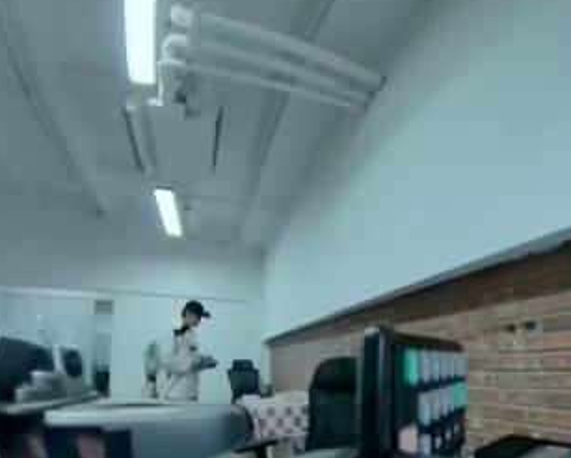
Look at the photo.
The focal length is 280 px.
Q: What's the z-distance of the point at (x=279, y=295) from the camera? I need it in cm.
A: 331.7cm
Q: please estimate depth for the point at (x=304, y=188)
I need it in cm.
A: 302.1cm
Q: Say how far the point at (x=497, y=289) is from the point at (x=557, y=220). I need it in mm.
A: 341mm
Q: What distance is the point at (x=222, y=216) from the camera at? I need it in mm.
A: 4502mm
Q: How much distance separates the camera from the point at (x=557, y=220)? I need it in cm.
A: 48.3cm
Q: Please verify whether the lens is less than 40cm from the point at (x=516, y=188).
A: No
